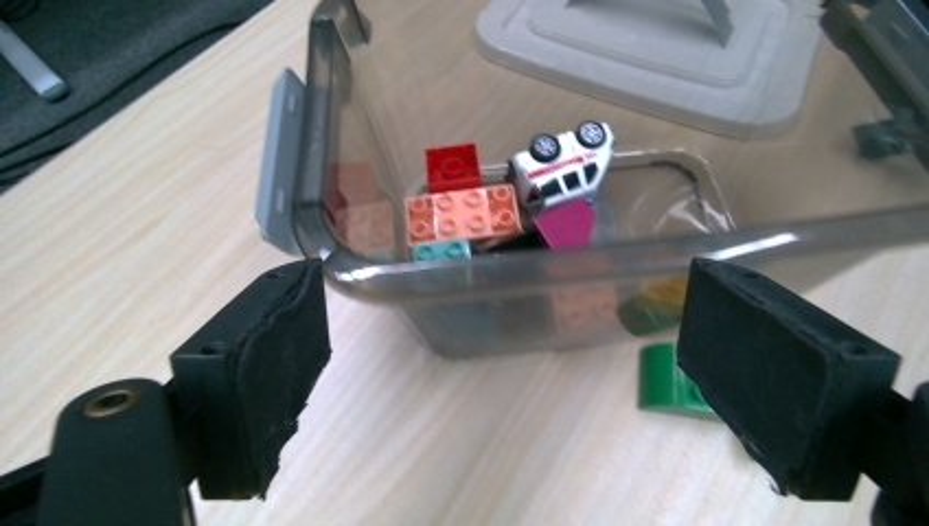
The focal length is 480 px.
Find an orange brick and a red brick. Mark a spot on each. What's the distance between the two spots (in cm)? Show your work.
Orange brick: pixel (463, 213), depth ≈ 27.3 cm
Red brick: pixel (454, 167), depth ≈ 29.0 cm
Offset across the image ≈ 3.0 cm
Depth offset = 29.0 - 27.3 = 1.7 cm
Total distance = sqrt(offset across the image^2 + depth offset^2) = sqrt(3.0^2 + 1.7^2) = 3.4 cm
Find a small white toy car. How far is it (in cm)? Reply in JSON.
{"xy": [564, 163], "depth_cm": 26.4}
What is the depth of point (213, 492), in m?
0.07
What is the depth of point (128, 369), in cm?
26.8
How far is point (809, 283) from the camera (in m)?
0.20
